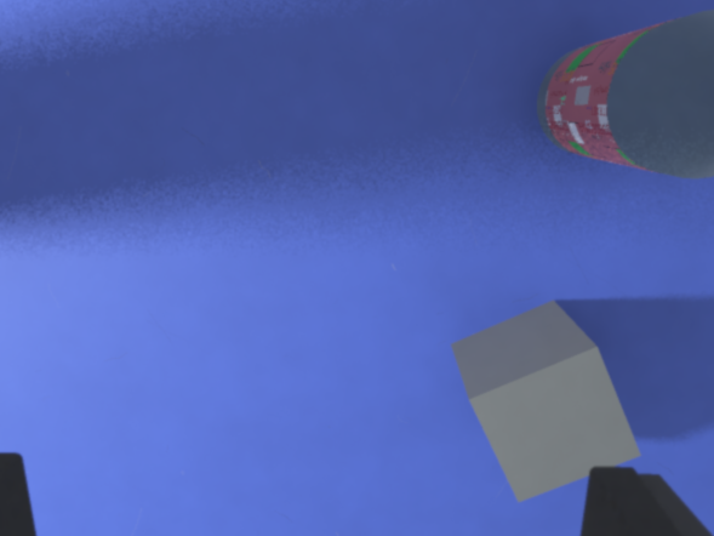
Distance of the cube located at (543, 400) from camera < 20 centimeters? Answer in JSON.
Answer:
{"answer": false}
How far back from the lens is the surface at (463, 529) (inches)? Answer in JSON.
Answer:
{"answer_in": 14}
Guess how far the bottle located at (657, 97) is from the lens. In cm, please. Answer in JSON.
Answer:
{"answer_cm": 17}
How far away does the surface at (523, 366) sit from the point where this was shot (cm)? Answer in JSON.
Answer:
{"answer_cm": 27}
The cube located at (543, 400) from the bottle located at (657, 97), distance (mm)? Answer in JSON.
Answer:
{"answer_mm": 148}
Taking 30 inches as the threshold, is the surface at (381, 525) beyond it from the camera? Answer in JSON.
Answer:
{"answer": false}
